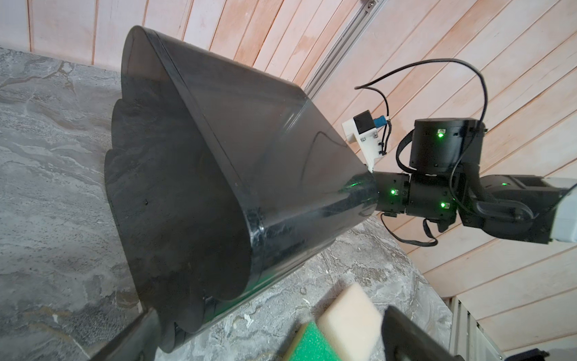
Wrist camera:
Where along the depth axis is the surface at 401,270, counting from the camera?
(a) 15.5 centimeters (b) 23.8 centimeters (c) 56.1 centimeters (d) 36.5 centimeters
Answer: c
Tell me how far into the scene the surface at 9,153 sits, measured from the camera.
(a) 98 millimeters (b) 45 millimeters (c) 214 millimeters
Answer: c
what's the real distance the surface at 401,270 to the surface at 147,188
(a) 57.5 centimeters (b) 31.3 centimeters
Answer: a
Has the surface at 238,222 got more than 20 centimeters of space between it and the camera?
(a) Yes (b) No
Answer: b
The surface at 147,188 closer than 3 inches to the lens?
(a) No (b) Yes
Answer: a
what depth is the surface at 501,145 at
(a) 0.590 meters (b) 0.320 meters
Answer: a
